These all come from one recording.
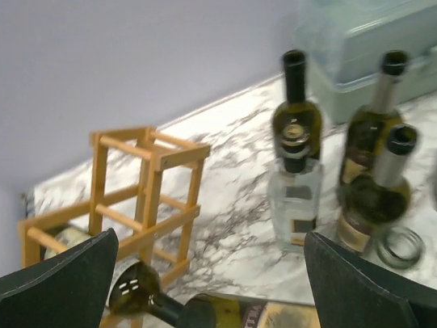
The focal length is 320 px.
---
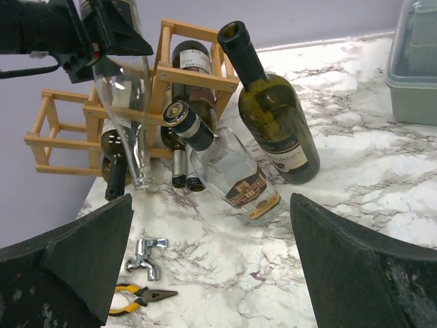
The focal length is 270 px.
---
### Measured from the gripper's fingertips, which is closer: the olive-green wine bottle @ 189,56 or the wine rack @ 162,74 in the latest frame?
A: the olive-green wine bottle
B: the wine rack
B: the wine rack

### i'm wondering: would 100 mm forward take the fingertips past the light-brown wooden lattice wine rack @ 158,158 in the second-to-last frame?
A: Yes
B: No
B: No

